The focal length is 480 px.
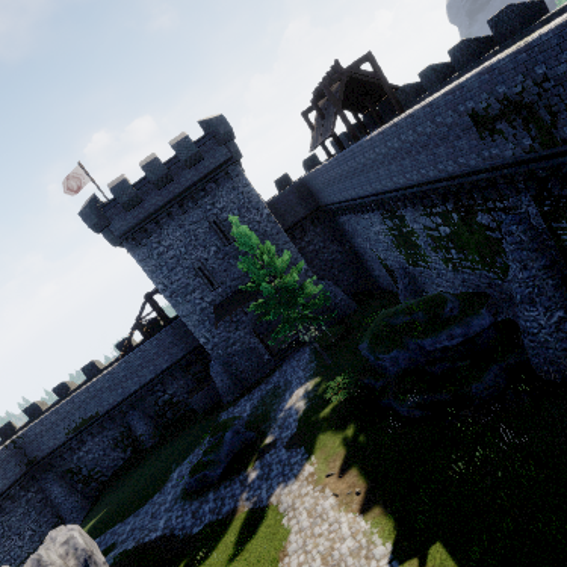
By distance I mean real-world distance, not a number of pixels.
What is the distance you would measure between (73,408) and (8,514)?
8.89 metres

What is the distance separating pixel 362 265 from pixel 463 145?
2492 cm

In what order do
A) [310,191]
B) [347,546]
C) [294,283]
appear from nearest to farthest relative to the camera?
[347,546] < [294,283] < [310,191]

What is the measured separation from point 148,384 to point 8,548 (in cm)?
1539

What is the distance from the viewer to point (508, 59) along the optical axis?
37.1ft

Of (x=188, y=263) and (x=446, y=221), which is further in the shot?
(x=188, y=263)

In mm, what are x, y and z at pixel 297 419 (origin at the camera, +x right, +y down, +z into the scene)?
(772, 7390, 25702)

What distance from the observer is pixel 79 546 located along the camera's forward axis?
1428 cm

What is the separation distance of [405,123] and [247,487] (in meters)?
17.5

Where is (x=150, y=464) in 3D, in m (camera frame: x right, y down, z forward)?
(-9.51, 13.09, 34.48)

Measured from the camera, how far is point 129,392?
39.0 m

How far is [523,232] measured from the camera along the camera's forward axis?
1534 cm

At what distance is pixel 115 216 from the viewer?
34.1 metres

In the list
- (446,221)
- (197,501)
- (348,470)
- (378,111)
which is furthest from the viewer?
(378,111)

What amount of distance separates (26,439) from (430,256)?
33630mm

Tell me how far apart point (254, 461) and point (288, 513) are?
5663 millimetres

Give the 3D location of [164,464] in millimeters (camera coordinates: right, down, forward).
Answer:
(-8003, 12280, 32298)

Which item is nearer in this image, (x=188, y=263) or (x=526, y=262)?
(x=526, y=262)

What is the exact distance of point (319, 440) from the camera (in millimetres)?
22488

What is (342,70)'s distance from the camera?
82.4ft

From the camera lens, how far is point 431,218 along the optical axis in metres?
22.0

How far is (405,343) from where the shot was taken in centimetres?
2032

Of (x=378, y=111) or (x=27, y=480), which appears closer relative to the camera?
(x=378, y=111)
